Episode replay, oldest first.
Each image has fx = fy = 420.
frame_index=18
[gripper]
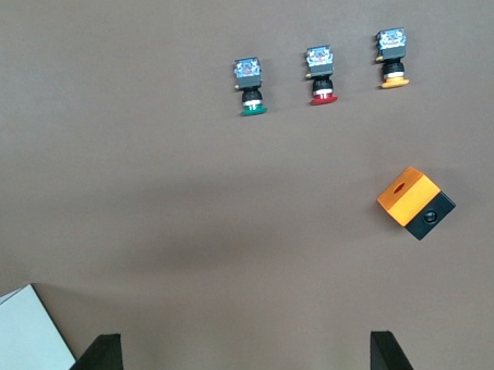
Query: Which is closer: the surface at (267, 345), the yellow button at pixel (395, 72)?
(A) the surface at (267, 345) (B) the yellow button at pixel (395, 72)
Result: B
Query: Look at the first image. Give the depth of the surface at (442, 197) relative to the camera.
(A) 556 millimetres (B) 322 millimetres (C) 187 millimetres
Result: A
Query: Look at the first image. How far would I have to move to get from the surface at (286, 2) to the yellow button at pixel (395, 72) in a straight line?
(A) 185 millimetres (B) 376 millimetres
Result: A
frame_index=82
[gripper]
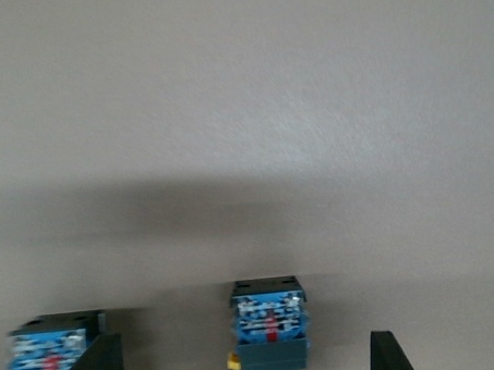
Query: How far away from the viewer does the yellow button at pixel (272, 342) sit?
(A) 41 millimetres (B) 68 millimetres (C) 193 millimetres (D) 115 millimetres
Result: C
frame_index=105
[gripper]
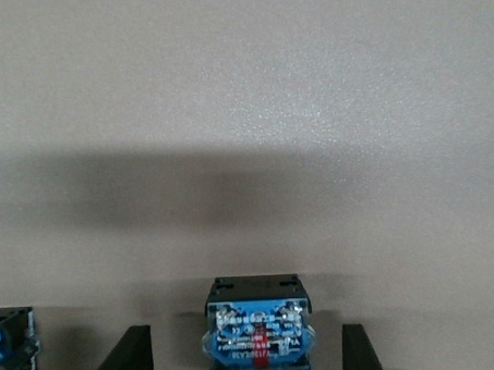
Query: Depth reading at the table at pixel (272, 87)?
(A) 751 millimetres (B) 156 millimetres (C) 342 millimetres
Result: B
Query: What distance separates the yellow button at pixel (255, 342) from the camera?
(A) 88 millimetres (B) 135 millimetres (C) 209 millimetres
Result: B
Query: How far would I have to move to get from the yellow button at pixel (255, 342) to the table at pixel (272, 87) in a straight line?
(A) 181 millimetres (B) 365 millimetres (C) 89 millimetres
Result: C
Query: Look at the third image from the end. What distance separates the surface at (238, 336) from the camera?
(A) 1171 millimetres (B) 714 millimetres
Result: B
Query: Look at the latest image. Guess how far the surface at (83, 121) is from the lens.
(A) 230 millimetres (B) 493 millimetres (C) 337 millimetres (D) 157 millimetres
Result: D
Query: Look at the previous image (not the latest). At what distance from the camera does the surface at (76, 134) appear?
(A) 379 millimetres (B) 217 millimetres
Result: B
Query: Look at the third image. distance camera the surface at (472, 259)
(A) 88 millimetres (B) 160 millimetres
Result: B
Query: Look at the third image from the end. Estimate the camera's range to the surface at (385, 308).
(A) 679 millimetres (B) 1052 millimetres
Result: A
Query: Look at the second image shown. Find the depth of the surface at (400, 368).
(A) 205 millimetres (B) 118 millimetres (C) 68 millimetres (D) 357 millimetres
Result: B
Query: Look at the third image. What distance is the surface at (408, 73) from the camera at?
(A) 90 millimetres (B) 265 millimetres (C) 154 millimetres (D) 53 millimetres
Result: C
